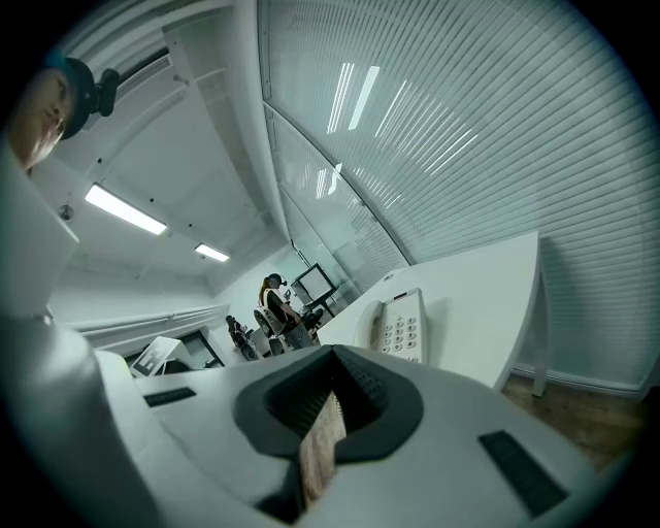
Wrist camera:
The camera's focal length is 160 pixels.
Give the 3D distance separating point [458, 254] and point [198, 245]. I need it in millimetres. I get 3613 millimetres.
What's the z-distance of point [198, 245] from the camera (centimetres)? Roughly 244.3 centimetres from the viewpoint.
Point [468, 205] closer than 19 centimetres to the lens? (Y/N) N
